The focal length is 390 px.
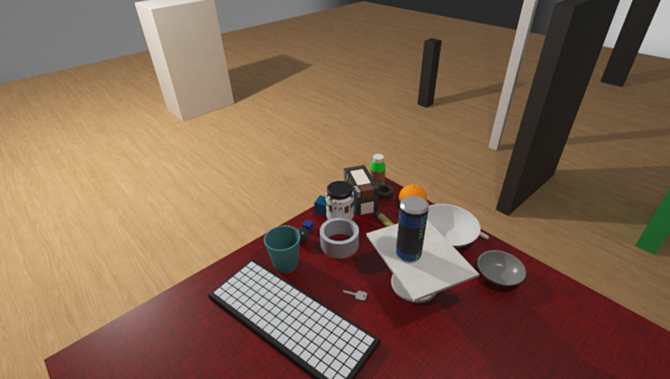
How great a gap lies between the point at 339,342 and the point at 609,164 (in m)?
2.405

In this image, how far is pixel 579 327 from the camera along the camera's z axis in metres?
0.768

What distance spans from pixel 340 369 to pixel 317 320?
0.365 feet

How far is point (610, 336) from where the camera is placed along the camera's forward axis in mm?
750

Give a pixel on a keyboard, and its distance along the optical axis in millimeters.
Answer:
(295, 323), 772 millimeters

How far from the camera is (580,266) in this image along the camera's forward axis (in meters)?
1.744

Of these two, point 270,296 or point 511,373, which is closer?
point 511,373

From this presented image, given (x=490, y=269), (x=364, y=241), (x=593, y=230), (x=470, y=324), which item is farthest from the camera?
(x=593, y=230)

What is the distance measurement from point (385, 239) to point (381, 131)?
6.738ft

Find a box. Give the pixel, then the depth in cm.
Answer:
[363, 189], 101.7 cm

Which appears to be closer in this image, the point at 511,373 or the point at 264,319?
the point at 511,373

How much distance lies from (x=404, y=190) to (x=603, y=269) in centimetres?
126.9

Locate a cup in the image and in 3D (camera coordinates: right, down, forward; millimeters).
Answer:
(283, 241), at (-123, 123, 919)

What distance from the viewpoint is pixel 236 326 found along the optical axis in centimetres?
78.9

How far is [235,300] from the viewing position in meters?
0.820

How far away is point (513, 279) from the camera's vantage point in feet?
2.811

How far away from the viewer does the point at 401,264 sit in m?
0.778

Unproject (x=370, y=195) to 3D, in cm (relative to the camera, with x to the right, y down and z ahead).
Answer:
(9.5, 1.6, 102.8)

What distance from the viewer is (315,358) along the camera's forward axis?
711 millimetres

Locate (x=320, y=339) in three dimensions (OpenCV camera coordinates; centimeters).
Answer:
(-2.8, 28.7, 74.2)
